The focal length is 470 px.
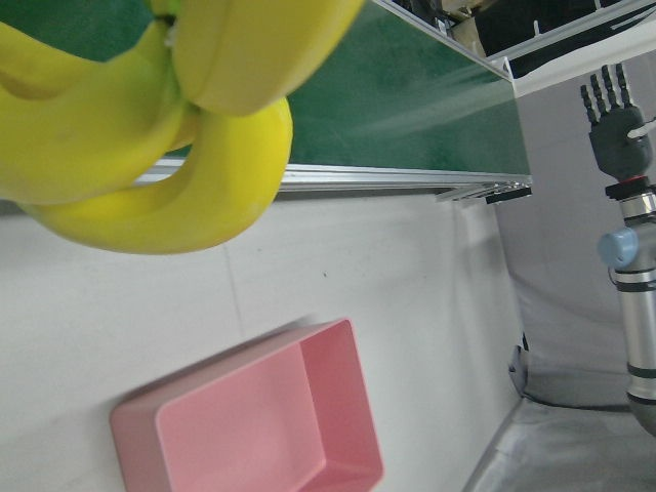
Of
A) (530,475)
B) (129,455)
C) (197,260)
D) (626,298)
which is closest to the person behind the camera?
(129,455)

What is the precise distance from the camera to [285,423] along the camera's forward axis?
0.679 m

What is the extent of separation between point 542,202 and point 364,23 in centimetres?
107.2

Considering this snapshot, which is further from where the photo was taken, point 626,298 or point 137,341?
point 626,298

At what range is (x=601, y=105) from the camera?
111.0cm

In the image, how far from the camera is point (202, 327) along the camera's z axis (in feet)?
1.989

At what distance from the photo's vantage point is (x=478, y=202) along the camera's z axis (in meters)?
1.492

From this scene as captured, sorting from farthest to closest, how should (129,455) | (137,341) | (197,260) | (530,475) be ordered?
(530,475)
(197,260)
(137,341)
(129,455)

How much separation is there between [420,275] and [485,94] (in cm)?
43.4

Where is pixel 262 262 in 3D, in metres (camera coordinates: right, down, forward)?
(-0.100, 0.026, 0.710)

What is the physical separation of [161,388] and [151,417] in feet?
0.311

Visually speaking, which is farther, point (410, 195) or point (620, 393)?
point (620, 393)

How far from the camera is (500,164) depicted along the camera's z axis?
1.071 metres

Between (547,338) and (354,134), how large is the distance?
128.5 cm

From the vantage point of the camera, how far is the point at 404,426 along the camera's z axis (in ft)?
3.078

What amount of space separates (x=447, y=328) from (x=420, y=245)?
0.220 meters

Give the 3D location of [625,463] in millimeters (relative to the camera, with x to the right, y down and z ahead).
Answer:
(722, 532, 1146)

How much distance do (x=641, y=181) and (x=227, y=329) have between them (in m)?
0.958

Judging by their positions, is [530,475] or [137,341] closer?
[137,341]

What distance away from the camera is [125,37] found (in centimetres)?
35.1

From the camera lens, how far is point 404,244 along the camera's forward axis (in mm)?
1067

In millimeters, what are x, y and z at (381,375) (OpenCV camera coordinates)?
(100, 249, 906)

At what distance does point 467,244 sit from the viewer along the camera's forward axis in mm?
1371
